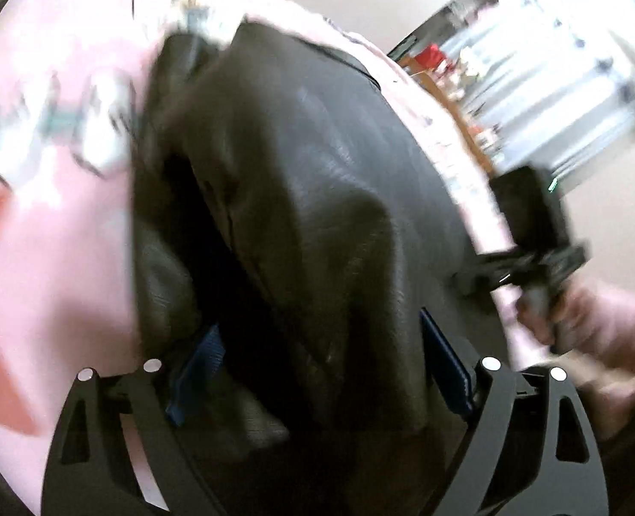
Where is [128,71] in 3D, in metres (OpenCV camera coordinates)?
(-0.168, -0.160, 0.144)

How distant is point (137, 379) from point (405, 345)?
91mm

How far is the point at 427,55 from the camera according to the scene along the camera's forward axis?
53.64 inches

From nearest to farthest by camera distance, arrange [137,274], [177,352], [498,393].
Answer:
[498,393]
[177,352]
[137,274]

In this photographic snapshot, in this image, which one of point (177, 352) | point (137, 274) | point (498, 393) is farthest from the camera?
point (137, 274)

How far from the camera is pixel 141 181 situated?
0.415 ft

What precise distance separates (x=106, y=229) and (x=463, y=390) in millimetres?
174

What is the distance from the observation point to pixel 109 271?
0.104m

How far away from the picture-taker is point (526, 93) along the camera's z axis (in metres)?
1.237

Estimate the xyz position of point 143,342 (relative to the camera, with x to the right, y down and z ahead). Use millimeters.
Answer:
(-83, 41, 102)

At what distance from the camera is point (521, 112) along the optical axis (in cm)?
132.1

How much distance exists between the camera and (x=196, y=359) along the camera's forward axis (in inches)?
3.24

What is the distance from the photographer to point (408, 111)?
1.567 ft

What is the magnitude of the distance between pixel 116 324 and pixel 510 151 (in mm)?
2179

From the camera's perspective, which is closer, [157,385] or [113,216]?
[157,385]

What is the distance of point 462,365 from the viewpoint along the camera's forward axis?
7.4 cm

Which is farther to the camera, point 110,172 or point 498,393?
point 110,172

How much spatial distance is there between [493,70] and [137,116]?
240.6cm

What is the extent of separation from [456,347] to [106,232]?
6.69 inches

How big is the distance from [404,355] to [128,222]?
14.6 centimetres

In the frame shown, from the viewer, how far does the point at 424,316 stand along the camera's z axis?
9.5 centimetres

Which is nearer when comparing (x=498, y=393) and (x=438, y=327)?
(x=498, y=393)

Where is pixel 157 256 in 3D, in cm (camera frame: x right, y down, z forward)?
(-8.1, 0.0, 11.6)
